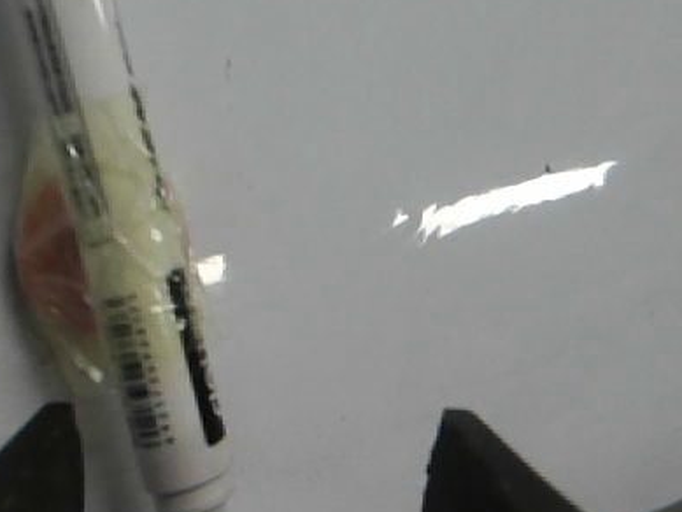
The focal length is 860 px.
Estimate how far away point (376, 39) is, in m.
0.187
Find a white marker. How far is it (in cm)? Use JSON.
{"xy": [130, 234], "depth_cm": 13.9}
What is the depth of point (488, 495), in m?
0.091
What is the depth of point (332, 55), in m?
0.182
